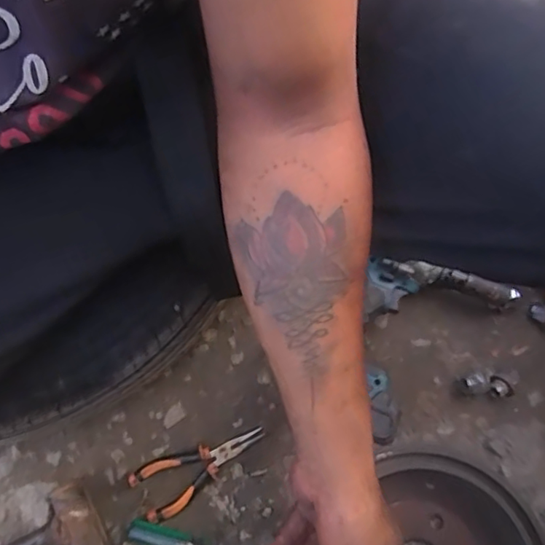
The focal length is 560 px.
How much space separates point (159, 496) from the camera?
2.017ft

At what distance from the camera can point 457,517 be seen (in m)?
0.591

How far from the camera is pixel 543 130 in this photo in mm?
260

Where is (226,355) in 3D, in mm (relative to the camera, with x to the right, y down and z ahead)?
(-53, 96, 649)

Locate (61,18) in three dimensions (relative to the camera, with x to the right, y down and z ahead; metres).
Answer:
(-0.090, -0.108, 0.239)

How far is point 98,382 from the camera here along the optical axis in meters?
0.488

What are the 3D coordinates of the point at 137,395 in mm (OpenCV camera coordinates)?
(-156, 143, 649)

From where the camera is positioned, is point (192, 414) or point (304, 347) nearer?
point (304, 347)

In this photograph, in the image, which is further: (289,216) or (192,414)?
(192,414)

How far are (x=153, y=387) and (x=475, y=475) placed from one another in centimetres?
36.1

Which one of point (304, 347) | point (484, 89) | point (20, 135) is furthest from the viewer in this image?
point (304, 347)

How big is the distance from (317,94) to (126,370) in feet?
1.039

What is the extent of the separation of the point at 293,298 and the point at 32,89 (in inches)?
6.94

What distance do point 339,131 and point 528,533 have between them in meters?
0.461

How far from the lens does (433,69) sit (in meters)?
0.288

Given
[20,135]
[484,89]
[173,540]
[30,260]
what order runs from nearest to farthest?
1. [484,89]
2. [20,135]
3. [30,260]
4. [173,540]

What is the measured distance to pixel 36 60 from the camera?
26.5 cm

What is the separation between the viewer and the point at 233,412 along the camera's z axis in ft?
2.072

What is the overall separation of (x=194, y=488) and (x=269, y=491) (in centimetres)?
8.2

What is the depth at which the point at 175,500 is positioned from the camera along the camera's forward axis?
605mm

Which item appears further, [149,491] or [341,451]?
[149,491]

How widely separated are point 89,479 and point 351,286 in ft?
1.435

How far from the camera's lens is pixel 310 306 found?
0.330 m
